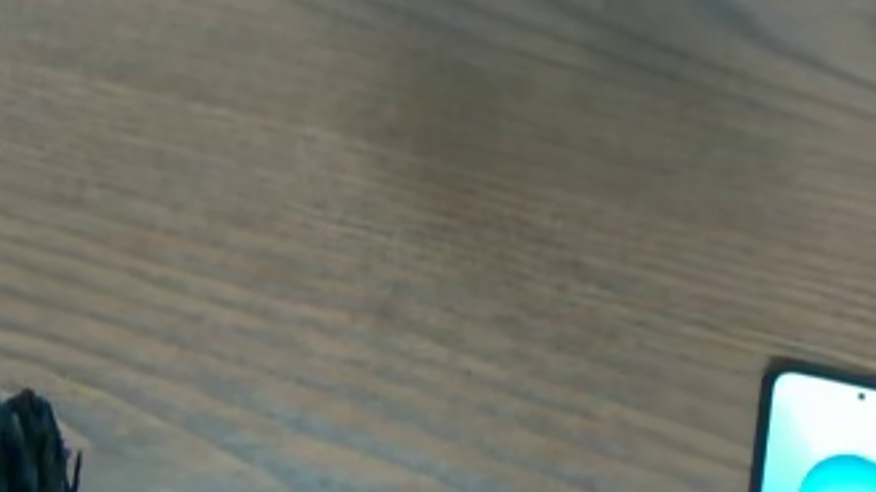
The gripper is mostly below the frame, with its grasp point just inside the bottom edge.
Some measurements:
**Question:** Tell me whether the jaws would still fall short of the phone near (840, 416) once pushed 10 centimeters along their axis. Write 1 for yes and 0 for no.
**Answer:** 1

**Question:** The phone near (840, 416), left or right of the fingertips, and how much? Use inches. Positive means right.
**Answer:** 6

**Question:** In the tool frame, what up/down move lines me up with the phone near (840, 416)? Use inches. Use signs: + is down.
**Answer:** 6

